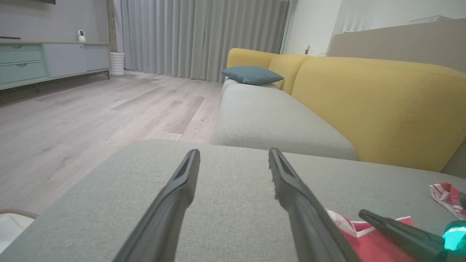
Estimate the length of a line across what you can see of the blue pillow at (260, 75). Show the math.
Real size: about 54.4 cm
Edge pixels: (226, 75), (280, 75)
Apparent size = 280 - 226 = 54 px
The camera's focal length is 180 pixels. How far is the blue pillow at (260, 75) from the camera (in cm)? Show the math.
Distance from the camera = focal length * real size / apparent size = 180 * 54.4 / 54 = 181.3 cm
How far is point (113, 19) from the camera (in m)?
2.628
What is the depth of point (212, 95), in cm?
255.4
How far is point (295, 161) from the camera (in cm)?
44.1
